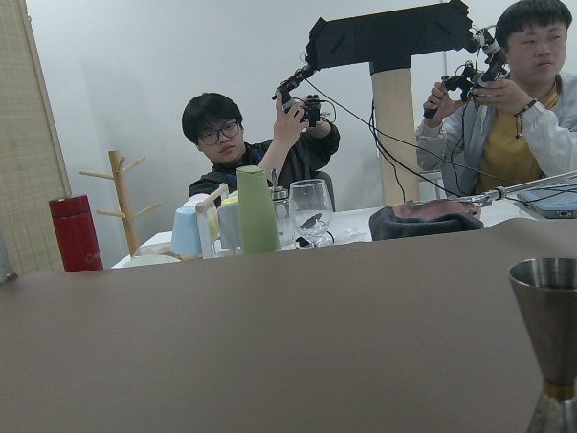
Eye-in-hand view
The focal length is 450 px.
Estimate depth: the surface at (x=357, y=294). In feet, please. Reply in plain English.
In this image, the depth of the surface at (x=357, y=294) is roughly 1.7 feet.
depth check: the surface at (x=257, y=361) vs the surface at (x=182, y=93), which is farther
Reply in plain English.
Between the surface at (x=257, y=361) and the surface at (x=182, y=93), the one lying at greater depth is the surface at (x=182, y=93).
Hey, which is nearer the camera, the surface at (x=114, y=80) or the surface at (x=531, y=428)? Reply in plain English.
Comparing the surface at (x=114, y=80) and the surface at (x=531, y=428), the smaller distance from the camera belongs to the surface at (x=531, y=428).
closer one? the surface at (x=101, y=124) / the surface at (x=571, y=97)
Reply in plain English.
Of the surface at (x=101, y=124) and the surface at (x=571, y=97), nearest the camera position is the surface at (x=571, y=97).
